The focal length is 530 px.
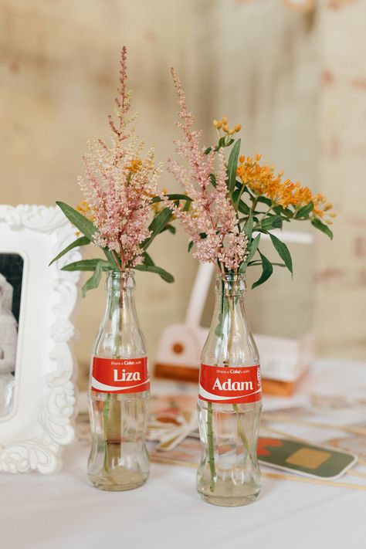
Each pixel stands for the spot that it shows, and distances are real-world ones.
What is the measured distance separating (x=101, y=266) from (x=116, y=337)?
95mm

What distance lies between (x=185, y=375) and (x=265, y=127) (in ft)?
2.90

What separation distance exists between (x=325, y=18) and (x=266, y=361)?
1.20 metres

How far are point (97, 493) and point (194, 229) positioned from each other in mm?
355

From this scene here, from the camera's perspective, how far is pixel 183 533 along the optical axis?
0.57 metres

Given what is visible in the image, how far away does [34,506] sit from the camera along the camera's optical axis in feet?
2.08

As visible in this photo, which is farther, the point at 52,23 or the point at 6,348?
the point at 52,23

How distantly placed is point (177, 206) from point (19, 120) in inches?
26.7

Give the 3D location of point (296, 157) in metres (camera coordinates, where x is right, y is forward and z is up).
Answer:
(0.36, 1.69, 0.37)

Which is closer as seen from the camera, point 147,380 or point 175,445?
point 147,380

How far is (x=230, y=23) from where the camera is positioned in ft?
5.77

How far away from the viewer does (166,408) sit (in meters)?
1.07

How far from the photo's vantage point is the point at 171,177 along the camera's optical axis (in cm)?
161

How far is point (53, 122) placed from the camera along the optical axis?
1.29 metres

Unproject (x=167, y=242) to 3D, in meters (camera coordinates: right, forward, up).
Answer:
(-0.05, 1.62, 0.10)

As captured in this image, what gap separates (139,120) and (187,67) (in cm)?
34

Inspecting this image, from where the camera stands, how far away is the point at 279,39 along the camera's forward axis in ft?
5.62

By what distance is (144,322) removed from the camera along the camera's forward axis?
1592 mm

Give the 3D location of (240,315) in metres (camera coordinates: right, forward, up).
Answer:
(0.07, 0.67, -0.05)

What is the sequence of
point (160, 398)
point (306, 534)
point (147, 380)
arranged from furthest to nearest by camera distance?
1. point (160, 398)
2. point (147, 380)
3. point (306, 534)

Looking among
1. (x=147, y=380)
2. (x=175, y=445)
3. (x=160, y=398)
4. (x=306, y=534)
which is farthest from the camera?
(x=160, y=398)

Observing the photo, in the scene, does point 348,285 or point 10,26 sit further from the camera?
point 348,285

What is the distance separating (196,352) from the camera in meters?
1.31
